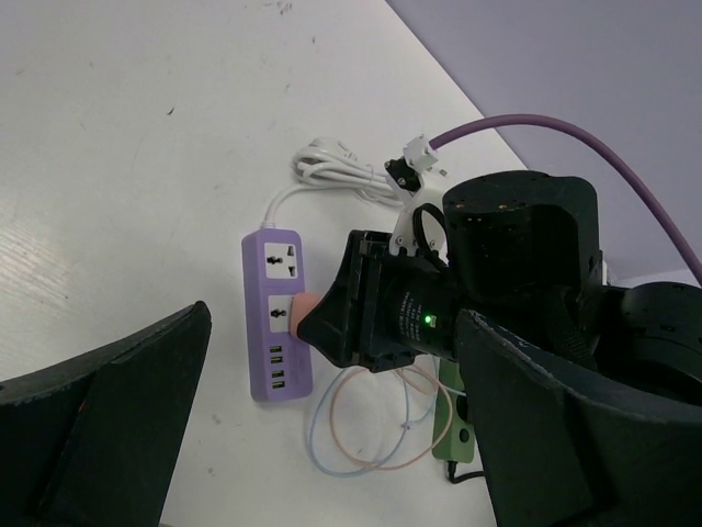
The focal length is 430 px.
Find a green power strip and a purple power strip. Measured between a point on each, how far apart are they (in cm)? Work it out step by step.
Green power strip: pixel (456, 447), depth: about 50.7 cm
Purple power strip: pixel (271, 251), depth: about 40.0 cm
Offset across the image: about 30.3 cm
Depth offset = 50.7 - 40.0 = 10.7 cm
Total distance = sqrt(offset across the image^2 + depth offset^2) = sqrt(30.3^2 + 10.7^2) = 32.1 cm
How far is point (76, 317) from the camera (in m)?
0.320
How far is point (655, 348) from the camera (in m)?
0.188
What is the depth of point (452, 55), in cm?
68.1
